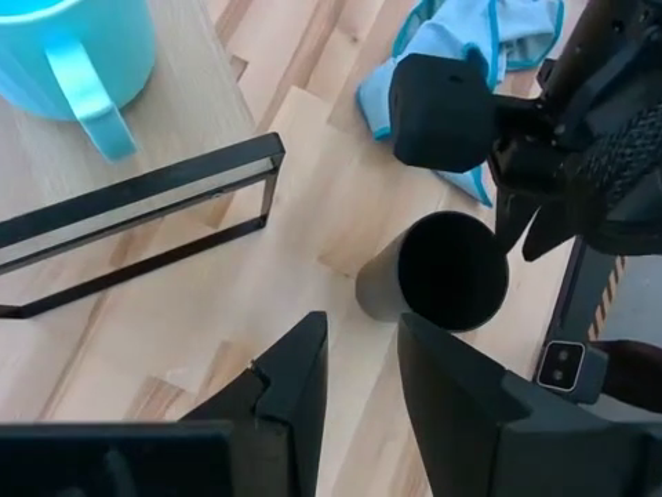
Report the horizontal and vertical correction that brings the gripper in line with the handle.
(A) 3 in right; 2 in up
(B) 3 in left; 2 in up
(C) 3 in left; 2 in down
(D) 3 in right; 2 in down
(B)
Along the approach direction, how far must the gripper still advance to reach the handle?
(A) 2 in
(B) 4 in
(A)
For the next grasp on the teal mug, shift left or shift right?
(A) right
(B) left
(B)
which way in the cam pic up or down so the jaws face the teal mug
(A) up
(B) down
(A)
